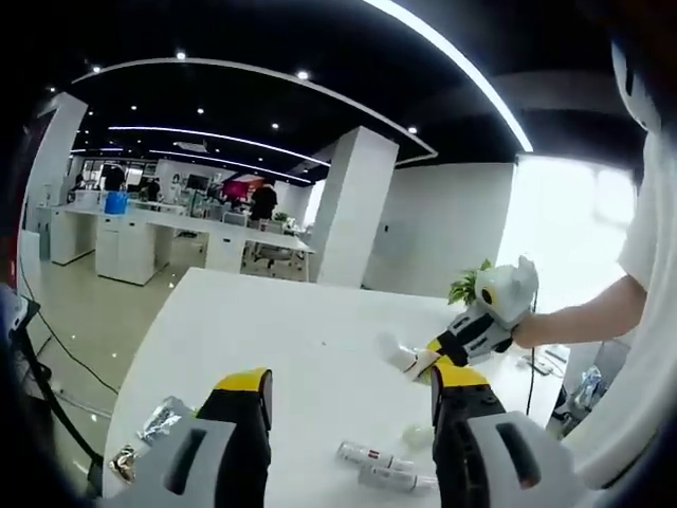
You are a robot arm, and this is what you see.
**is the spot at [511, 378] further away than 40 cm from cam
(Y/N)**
Y.

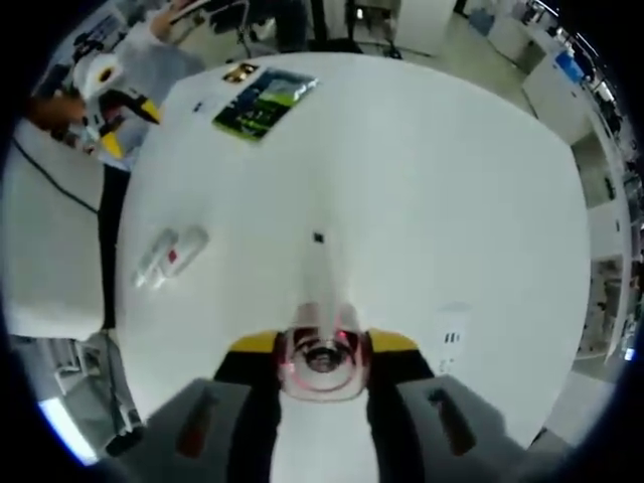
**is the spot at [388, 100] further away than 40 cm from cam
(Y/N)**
N.

